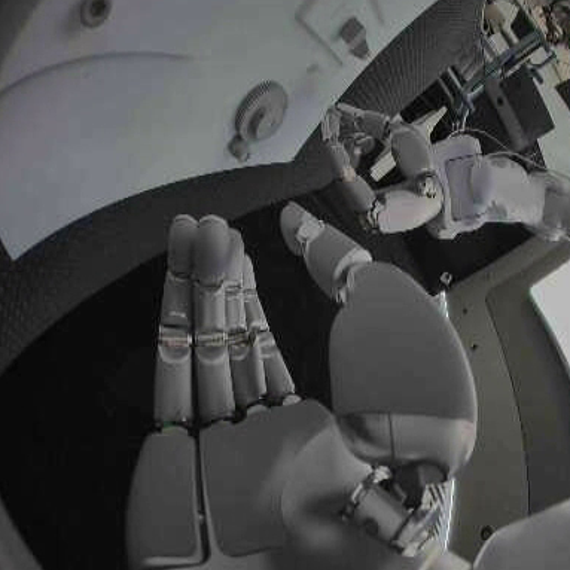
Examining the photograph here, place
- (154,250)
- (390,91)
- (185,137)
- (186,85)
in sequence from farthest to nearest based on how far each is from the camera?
(390,91)
(154,250)
(185,137)
(186,85)

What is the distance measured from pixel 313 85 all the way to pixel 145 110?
0.606 feet

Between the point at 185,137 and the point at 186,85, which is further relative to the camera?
the point at 185,137

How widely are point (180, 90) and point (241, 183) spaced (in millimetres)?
194

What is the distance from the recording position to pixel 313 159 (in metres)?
0.417

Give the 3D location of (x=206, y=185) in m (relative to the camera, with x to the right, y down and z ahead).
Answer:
(-0.101, -0.100, 0.232)

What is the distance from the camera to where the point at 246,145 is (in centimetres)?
19.9

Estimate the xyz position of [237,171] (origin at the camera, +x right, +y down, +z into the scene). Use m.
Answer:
(-0.068, -0.127, 0.261)

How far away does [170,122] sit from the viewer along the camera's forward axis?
4.73 inches

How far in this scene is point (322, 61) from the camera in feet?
0.525

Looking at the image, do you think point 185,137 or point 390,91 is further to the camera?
point 390,91

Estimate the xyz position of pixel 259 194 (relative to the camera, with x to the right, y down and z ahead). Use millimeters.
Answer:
(-51, -142, 377)

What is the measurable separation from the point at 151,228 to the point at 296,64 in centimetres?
21.8

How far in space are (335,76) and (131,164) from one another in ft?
0.785

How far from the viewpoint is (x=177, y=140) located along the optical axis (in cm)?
14.0

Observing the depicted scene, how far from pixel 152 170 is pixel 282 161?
227 millimetres

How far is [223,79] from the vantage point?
0.121 metres

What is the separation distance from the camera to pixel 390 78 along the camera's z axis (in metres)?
0.261

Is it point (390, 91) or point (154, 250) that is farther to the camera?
point (390, 91)

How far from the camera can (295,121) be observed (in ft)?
0.787

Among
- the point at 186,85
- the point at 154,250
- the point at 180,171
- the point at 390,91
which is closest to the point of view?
the point at 186,85

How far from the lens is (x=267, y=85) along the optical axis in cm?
15.3

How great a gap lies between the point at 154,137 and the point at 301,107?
0.596 ft
